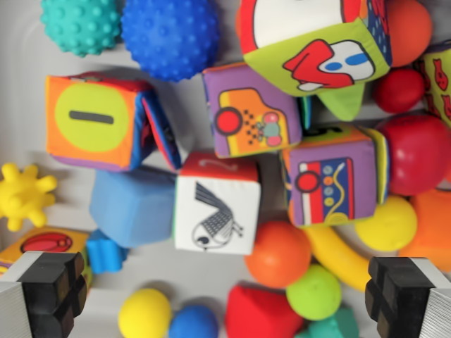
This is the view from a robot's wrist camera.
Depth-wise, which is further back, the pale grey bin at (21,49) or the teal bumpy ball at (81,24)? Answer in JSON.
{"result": "pale grey bin"}
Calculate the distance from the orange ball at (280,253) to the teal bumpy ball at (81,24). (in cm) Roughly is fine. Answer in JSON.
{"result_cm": 29}
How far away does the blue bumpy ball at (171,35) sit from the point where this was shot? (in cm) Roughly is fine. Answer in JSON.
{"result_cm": 29}
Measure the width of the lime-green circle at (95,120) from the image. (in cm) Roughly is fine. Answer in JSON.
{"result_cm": 6}
